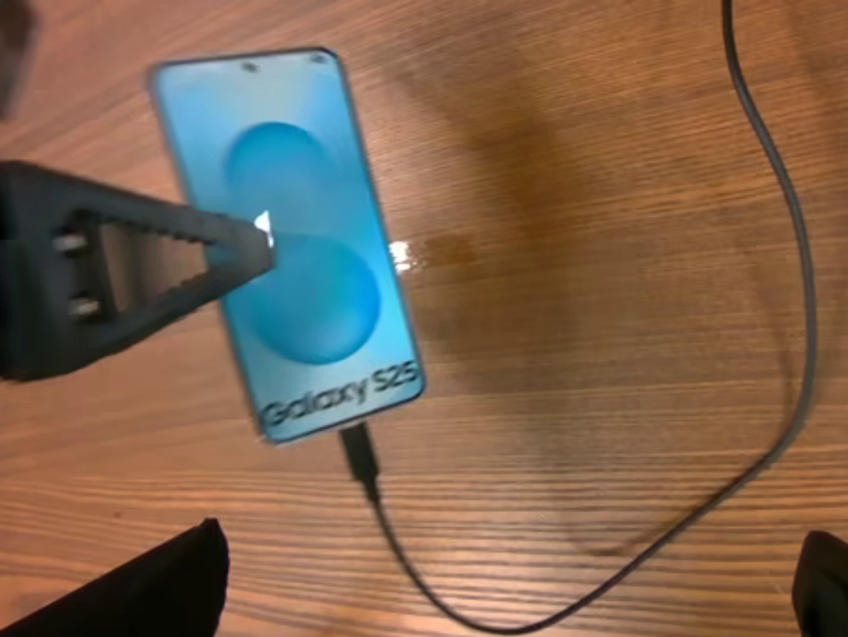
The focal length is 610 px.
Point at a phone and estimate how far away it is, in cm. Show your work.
Pixel: (257, 109)
Endpoints: (240, 55), (345, 423)
Size in pixels = √((345 − 240)² + (423 − 55)²) = 383 px
True size ≈ 14.0 cm
Depth = focal length × true size ÷ size in pixels = 610 × 14.0 ÷ 383 = 22.3 cm
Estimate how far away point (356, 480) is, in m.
0.39
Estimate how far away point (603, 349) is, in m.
0.32
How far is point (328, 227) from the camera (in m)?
0.23
